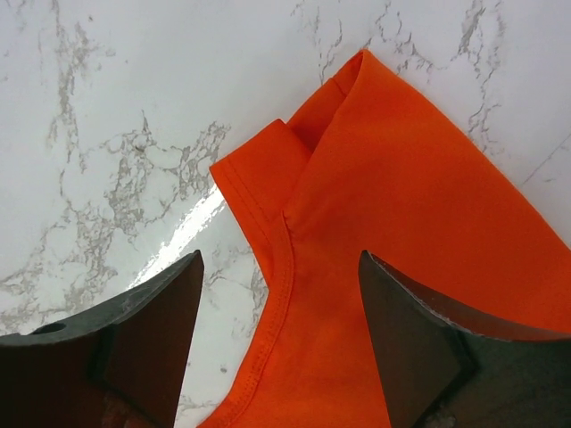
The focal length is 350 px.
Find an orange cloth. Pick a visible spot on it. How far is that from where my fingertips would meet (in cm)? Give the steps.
Where the fingertips would meet: pixel (279, 263), depth ≈ 14.9 cm
Orange cloth: pixel (369, 169), depth ≈ 18.9 cm
Ahead = object depth − fingertip depth = 18.9 − 14.9 = 4.0 cm
Right of the fingertips ≈ 4.8 cm
Down from the fingertips ≈ -4.5 cm
Straight-line distance = √(ahead² + right² + down²) = √(4.0² + 4.8² + (-4.5)²) = 7.7 cm
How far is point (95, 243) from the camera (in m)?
0.22
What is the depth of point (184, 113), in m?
0.21
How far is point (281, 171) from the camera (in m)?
0.20
